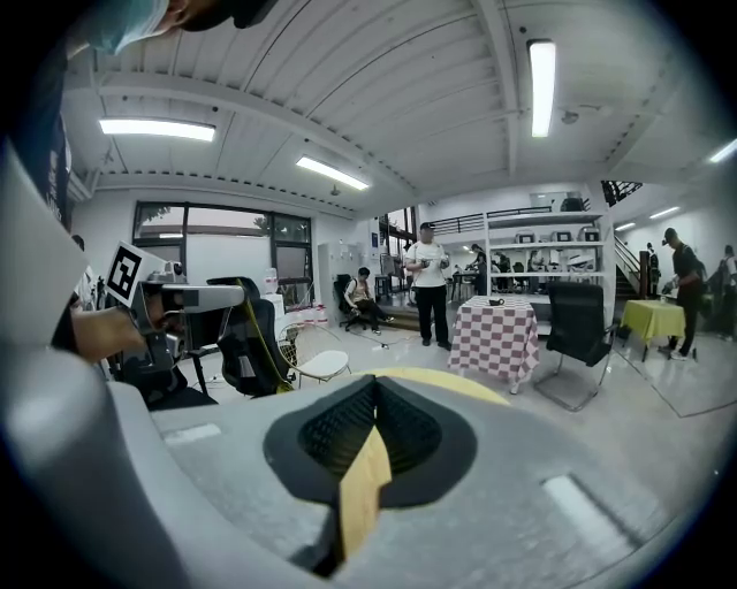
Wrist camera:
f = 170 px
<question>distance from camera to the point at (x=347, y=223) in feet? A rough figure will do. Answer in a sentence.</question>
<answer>The scene depth at the point at (x=347, y=223) is 16 ft.</answer>
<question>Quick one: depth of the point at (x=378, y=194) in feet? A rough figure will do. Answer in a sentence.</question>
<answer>In camera coordinates, the point at (x=378, y=194) has a depth of 13 ft.</answer>
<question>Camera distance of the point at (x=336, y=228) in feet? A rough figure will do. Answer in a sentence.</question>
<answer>Seen from the camera, the point at (x=336, y=228) lies at a depth of 15 ft.</answer>
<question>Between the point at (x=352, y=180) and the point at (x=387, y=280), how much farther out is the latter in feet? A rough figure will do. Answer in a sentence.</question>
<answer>The point at (x=387, y=280) is farther from the camera than the point at (x=352, y=180) by 12 ft.</answer>
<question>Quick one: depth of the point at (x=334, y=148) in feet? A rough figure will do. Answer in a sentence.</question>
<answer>The point at (x=334, y=148) lies at roughly 6 ft from the camera.</answer>
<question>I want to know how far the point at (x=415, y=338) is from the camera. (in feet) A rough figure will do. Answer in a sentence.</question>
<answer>The point at (x=415, y=338) appears at a camera distance of 9 ft.</answer>
